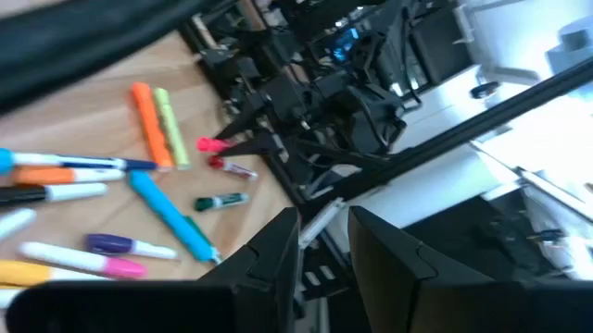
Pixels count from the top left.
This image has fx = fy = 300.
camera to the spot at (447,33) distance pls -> around 431 centimetres
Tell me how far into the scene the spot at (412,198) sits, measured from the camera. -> around 364 centimetres
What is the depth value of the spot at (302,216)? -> around 72 centimetres
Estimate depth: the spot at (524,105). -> around 60 centimetres
